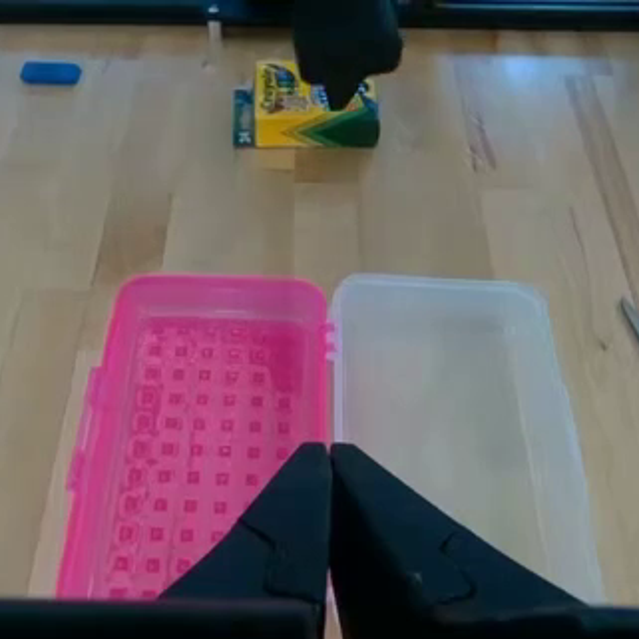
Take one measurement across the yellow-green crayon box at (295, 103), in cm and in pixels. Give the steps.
Actual span ~ 12.1 cm
Edges: (235, 103), (377, 103)
Span in the image = 377 - 235 = 142 px
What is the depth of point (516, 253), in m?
0.47
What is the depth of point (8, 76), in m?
0.57
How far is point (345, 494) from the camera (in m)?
0.09
